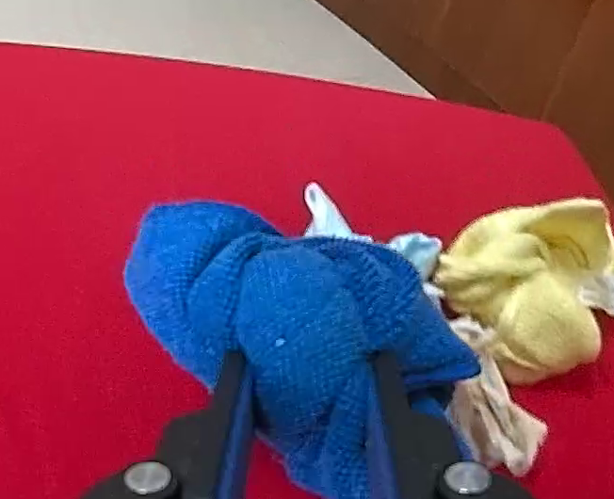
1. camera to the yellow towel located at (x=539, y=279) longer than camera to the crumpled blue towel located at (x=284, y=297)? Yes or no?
yes
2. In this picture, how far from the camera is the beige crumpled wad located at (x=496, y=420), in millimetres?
171
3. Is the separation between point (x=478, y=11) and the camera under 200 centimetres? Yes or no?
yes
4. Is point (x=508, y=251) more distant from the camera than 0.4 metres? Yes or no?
no
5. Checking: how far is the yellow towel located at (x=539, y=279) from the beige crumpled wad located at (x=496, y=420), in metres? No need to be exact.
0.07
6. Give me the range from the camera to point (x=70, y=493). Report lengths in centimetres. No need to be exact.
16
